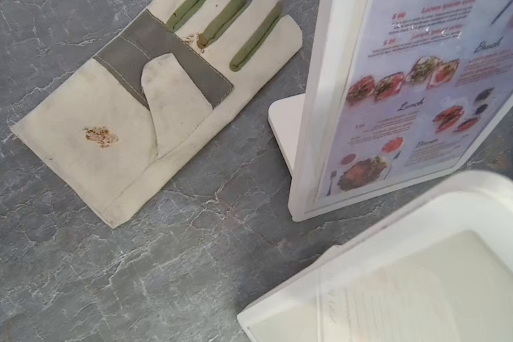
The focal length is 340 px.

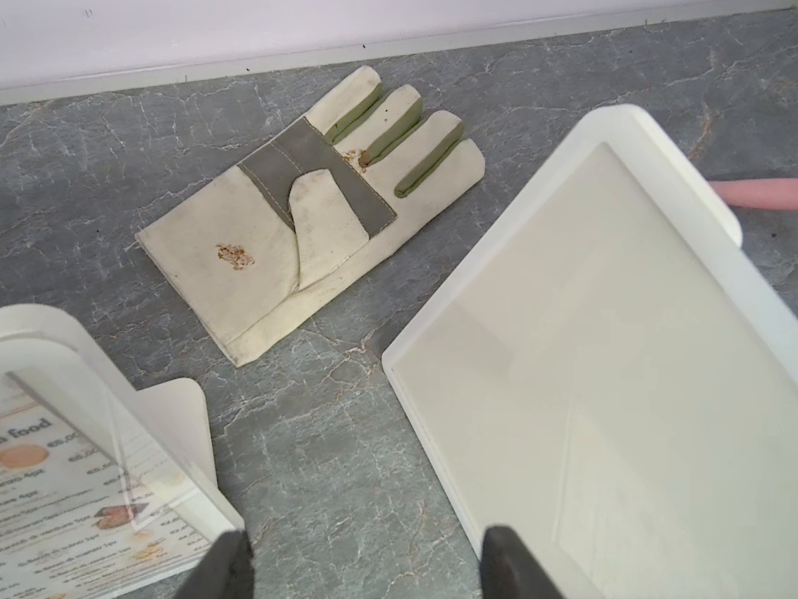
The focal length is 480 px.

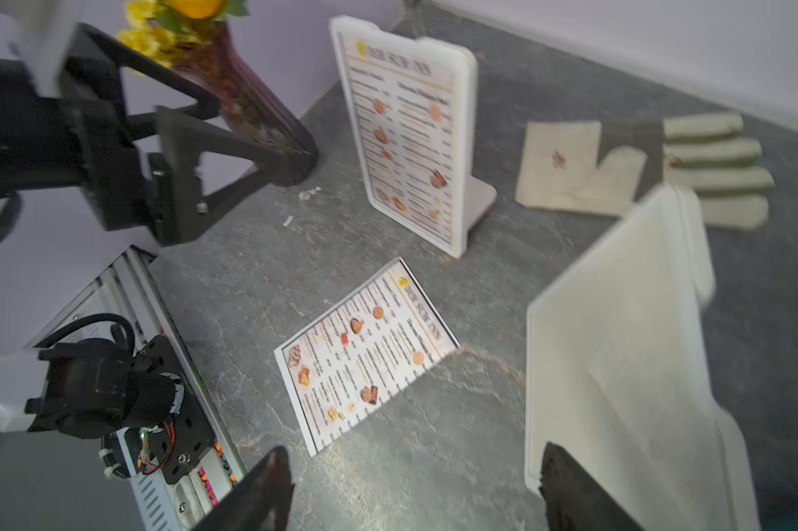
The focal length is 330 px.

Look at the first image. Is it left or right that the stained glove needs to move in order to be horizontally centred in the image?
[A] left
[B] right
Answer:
[B]
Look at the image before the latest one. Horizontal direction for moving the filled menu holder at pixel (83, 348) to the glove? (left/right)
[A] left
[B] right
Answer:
[B]
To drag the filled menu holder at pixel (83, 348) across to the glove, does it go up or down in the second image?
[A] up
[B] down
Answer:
[A]
